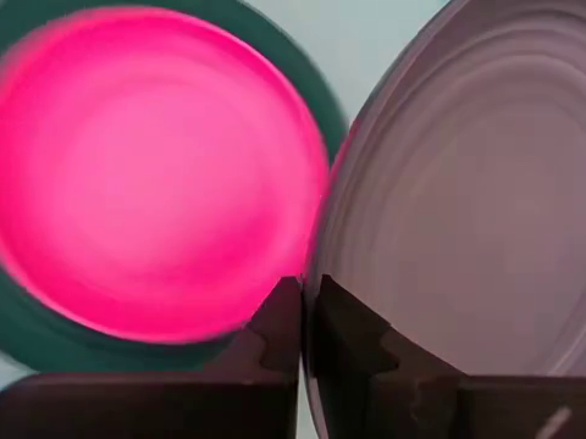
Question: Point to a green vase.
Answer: Green vase not visible.

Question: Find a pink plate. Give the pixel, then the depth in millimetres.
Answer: (145, 165), 230 mm

